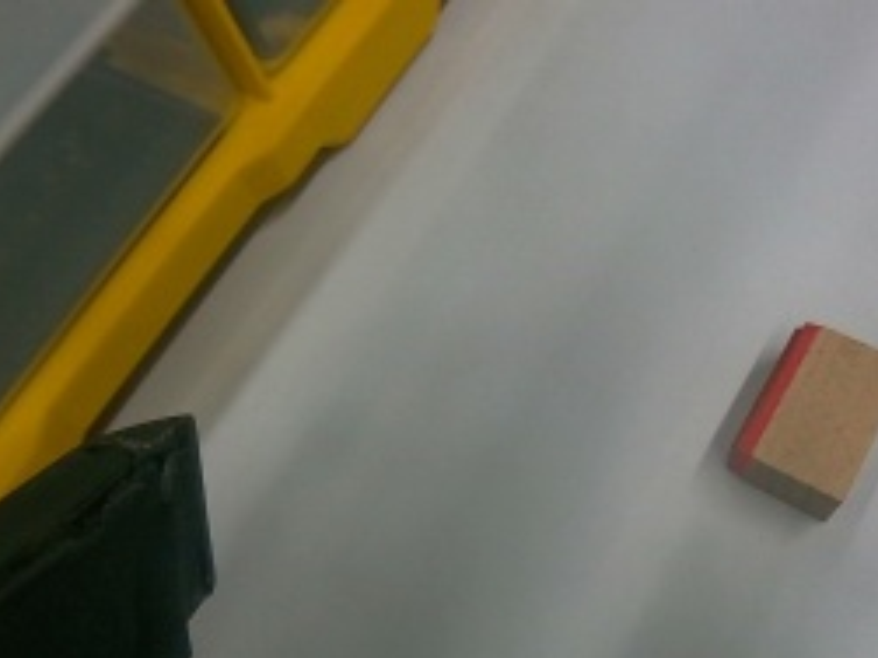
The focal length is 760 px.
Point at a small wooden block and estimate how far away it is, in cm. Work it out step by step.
Pixel: (827, 393)
Endpoints: (777, 494), (854, 341)
Size in pixels = √((854 − 777)² + (494 − 341)²) = 171 px
True size ≈ 3.7 cm
Distance = focal length × true size / size in pixels = 760 × 3.7 / 171 = 16.4 cm
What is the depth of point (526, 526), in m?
0.17
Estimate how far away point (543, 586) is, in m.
0.17
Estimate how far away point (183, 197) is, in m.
0.19
